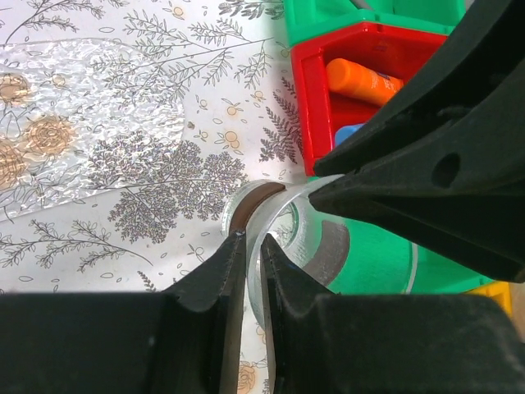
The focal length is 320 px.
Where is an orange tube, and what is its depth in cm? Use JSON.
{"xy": [350, 80], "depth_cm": 27.9}
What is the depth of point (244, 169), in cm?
29.4
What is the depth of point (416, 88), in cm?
9.7
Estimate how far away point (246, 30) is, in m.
0.306
